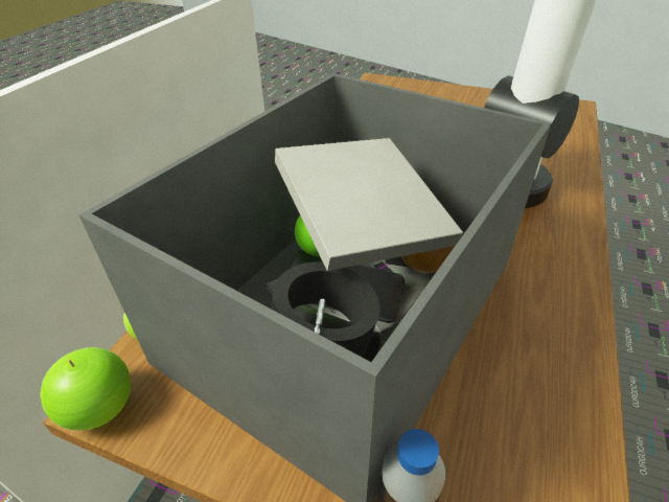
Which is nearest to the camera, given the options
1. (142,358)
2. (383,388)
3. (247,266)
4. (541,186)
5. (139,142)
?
(383,388)

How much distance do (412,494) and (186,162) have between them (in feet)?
1.22

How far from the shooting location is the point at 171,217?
0.48 m

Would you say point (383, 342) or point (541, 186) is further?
point (541, 186)

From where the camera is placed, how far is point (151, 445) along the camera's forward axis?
473 mm

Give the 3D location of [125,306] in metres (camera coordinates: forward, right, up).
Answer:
(0.474, -0.215, -0.058)

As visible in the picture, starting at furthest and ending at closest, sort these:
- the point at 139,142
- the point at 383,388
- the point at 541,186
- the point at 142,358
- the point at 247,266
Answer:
the point at 139,142 → the point at 541,186 → the point at 247,266 → the point at 142,358 → the point at 383,388

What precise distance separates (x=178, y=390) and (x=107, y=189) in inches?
22.77

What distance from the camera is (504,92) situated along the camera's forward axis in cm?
70.6

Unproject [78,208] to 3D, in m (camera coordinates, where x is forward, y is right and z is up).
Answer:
(0.881, -0.490, 0.081)

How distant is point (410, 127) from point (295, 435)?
0.42 meters

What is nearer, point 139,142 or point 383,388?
point 383,388

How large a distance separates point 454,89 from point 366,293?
2.879 ft

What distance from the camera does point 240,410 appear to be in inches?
17.80

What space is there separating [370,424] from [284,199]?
0.40 metres

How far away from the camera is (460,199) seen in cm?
64.1

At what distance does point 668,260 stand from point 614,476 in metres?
1.90

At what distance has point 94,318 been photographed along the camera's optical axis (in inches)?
38.77

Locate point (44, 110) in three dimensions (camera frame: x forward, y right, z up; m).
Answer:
(0.770, -0.486, 0.236)

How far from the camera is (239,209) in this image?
0.58m

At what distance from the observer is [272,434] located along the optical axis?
0.44 metres

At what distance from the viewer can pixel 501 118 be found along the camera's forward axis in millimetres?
546

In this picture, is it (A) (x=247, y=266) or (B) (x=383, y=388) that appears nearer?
(B) (x=383, y=388)
